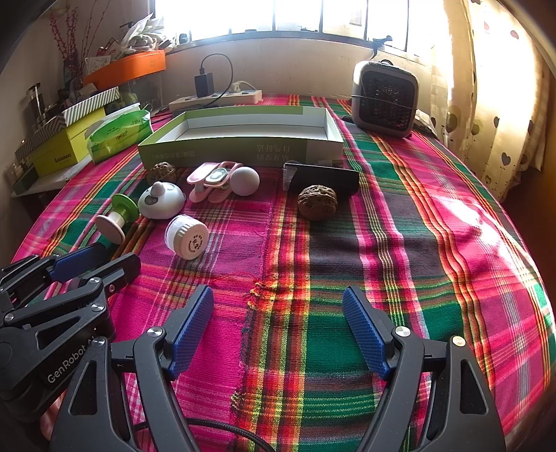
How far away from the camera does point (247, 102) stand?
0.450 metres

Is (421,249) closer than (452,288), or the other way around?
(452,288)

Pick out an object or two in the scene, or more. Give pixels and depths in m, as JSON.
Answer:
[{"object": "white cap", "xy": [187, 237], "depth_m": 0.126}, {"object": "pink clip", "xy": [212, 181], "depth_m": 0.169}, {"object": "grey egg", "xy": [245, 181], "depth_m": 0.178}, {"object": "black case", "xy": [321, 176], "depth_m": 0.172}, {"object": "white dome gadget", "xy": [162, 201], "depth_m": 0.161}, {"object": "small heater", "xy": [384, 99], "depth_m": 0.272}]

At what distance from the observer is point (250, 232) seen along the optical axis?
15.9cm

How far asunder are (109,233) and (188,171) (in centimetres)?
11.4

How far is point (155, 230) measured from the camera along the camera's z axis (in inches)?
6.28

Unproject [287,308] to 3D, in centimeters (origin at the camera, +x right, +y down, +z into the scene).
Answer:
(0.6, 4.2, 11.7)

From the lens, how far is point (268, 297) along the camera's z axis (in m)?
0.123

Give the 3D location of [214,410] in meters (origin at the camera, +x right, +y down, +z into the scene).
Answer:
(-0.030, 0.087, 0.076)

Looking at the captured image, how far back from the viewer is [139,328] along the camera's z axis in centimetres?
10.3

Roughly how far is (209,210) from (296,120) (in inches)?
9.03

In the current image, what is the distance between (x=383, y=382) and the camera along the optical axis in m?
0.083

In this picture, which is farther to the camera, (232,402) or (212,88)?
(212,88)

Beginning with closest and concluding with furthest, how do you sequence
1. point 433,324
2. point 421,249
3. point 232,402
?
point 232,402 < point 433,324 < point 421,249

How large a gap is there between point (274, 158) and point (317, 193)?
0.280 feet

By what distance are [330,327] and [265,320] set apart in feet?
0.121

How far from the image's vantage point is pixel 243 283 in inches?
5.09

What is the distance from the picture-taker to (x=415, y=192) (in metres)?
0.200
